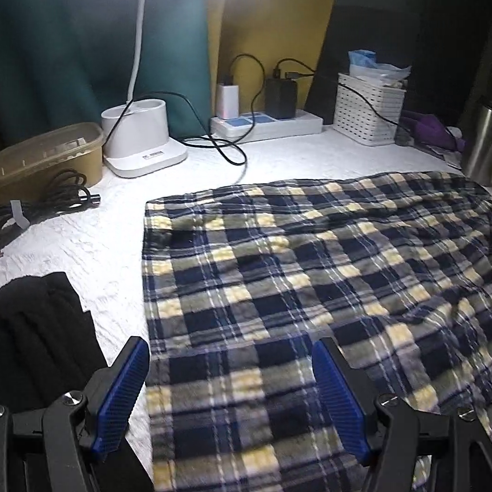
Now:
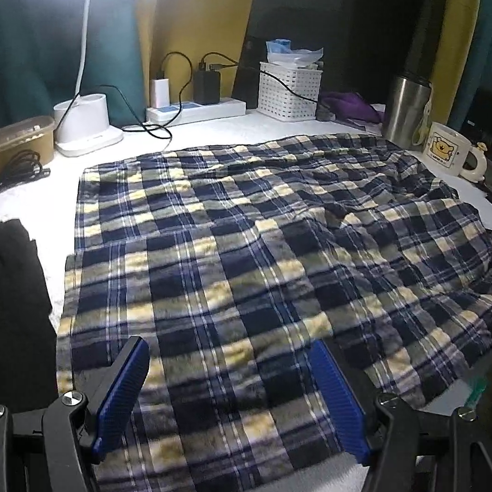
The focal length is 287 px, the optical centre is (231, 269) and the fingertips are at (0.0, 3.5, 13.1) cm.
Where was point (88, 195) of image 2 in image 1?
[156, 248]
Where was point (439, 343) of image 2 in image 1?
out of view
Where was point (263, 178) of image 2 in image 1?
[368, 236]
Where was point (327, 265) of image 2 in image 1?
[456, 387]
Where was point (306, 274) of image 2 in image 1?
[439, 402]
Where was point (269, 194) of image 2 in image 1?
[378, 262]
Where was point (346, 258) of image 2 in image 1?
[469, 372]
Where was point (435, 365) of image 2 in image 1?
out of view
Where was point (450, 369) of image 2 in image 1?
out of view
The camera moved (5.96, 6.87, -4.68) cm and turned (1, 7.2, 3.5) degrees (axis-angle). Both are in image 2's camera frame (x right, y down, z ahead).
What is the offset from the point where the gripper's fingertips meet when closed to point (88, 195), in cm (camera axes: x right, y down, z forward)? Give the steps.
Same point in image 1: (156, 248)
Lens distortion: too large to triangulate
Estimated depth ≈ 26.8 cm
Right of the camera ≈ -15.1 cm
Down from the camera ≈ -7.8 cm
From the fingertips = (right, down, depth) - fingertips = (-15.1, -7.8, 26.8) - (0.0, 3.5, 13.1) = (-15.1, -11.3, 13.7) cm
Between the fingers? no
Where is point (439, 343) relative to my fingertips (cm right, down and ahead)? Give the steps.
Same point in image 1: out of view, so can't triangulate
Estimated depth ≈ 15.7 cm
Right of the camera ≈ 14.5 cm
Down from the camera ≈ 5.2 cm
From the fingertips = (right, down, depth) - fingertips = (14.5, 5.2, 15.7) - (0.0, 3.5, 13.1) = (14.5, 1.7, 2.6) cm
Between the fingers? no
